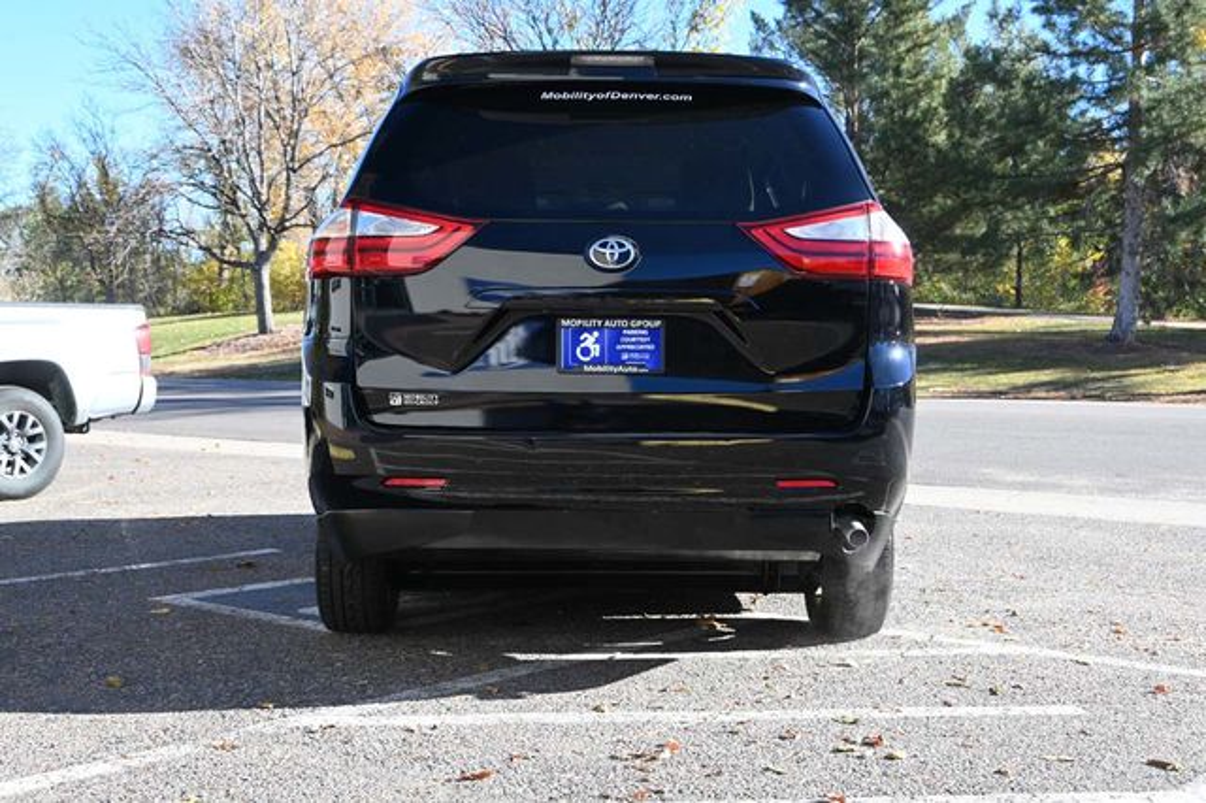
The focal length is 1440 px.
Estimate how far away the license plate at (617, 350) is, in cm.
417.0
